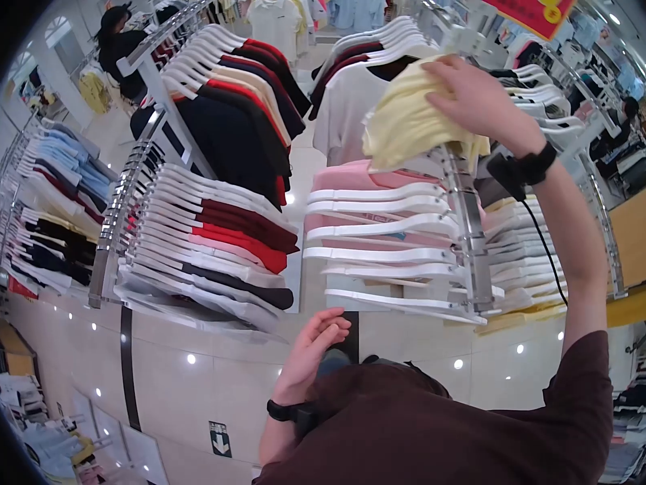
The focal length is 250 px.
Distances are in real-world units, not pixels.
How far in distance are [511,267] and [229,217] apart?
2.286ft

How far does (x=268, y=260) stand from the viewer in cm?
62.8

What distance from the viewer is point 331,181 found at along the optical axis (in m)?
0.574

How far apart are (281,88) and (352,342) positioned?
4.611ft

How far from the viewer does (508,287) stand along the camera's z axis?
495 millimetres

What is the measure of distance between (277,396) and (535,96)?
1.027 metres

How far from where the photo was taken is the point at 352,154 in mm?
709

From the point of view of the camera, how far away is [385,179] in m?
0.543

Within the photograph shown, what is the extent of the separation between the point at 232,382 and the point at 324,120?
1698mm

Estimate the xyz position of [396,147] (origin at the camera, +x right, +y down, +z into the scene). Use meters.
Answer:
(0.130, -0.172, 0.410)

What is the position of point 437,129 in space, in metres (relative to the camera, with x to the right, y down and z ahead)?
(0.171, -0.174, 0.321)

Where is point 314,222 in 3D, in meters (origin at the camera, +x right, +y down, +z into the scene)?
(-0.026, -0.063, 0.769)

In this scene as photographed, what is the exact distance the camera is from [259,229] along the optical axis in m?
0.574

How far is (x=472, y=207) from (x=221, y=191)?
493 mm

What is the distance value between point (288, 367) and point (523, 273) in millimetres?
587

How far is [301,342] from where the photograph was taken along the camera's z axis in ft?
1.280

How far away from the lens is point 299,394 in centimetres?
37.4

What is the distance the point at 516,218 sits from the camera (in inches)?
20.50
